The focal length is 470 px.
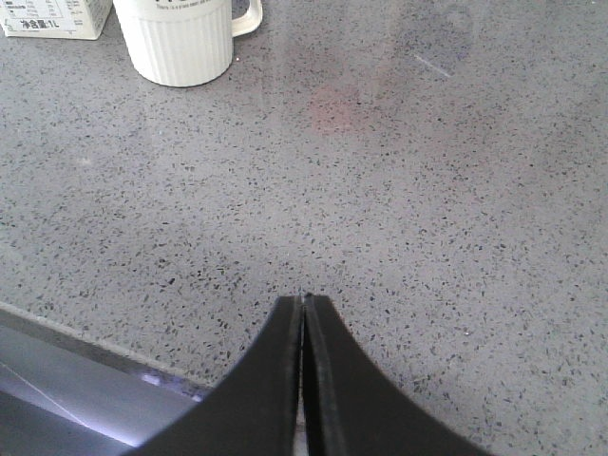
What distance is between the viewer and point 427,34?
1.321 ft

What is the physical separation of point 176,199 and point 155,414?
4.80 inches

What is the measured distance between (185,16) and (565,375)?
0.977 feet

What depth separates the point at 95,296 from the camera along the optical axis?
0.245m

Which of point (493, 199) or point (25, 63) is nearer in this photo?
point (493, 199)

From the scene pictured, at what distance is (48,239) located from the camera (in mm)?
263

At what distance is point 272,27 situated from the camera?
39.6 centimetres

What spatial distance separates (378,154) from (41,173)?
21.4 cm

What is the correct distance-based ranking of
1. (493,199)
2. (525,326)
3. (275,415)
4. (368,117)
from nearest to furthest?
1. (275,415)
2. (525,326)
3. (493,199)
4. (368,117)

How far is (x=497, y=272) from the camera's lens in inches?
10.49

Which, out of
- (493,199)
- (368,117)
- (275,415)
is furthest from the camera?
(368,117)

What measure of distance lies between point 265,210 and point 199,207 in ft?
0.130

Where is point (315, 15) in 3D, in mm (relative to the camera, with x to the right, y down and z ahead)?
(13, -175, 410)

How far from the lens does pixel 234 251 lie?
266 mm

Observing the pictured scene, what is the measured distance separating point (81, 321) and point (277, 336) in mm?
184

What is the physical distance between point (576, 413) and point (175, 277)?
0.210m

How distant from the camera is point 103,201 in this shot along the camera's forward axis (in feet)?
0.921

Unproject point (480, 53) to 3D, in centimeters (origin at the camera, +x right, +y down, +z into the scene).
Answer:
(14.9, -13.5, 39.1)

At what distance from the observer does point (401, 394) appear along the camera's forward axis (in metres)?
0.073

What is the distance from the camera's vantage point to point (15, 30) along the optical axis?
1.186 ft

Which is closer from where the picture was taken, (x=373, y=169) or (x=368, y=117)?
(x=373, y=169)

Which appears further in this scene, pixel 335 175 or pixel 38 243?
pixel 335 175

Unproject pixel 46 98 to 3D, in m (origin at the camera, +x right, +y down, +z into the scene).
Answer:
(-0.177, -0.082, 0.329)
